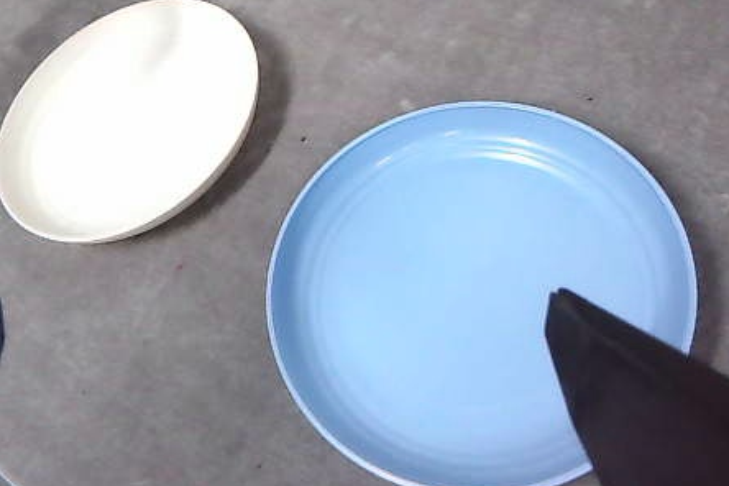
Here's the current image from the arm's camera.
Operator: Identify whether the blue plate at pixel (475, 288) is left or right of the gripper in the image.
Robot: Pretty sure it's right.
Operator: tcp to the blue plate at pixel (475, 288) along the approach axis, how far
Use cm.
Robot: 21.2 centimeters more.
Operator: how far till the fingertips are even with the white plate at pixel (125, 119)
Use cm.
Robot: 39.2 centimeters from the fingertips.
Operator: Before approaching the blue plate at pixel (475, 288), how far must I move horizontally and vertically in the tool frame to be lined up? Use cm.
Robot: The in-plane displacement from the gripper axis to the blue plate at pixel (475, 288) amounts to 9.9 centimeters to the right and 13.2 centimeters down.
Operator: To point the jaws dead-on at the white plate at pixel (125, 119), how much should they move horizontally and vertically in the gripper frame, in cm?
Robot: Move 10.6 centimeters to the left and 10.6 centimeters down.
